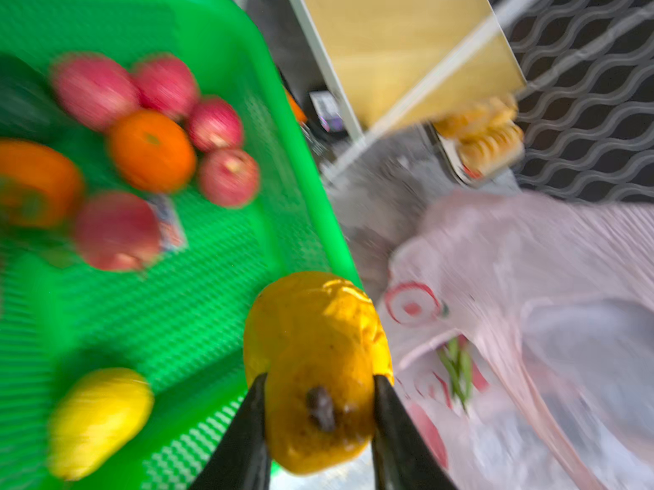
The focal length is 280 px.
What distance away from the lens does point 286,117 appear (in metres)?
0.256

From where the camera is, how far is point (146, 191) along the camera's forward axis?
0.829 feet

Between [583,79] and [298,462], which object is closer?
[298,462]

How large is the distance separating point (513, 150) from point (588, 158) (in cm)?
12.4

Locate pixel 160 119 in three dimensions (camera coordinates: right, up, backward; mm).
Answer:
(-146, 103, -241)

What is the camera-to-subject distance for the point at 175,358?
10.45 inches

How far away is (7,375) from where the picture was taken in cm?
18.7

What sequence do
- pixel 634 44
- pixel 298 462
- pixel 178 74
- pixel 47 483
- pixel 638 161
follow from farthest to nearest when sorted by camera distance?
pixel 638 161 > pixel 634 44 > pixel 178 74 > pixel 47 483 > pixel 298 462

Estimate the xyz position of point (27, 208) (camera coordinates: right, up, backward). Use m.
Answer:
(-0.212, 0.024, -0.196)

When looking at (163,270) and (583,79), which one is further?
(583,79)

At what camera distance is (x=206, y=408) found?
0.264m

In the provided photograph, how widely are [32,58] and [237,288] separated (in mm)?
247

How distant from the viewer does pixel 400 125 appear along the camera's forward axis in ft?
0.782

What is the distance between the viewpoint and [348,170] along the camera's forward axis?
401 mm

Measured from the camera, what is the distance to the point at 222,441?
68mm

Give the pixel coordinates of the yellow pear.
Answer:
[316,344]

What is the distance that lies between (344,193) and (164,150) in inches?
8.81

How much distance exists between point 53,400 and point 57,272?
9.3 centimetres
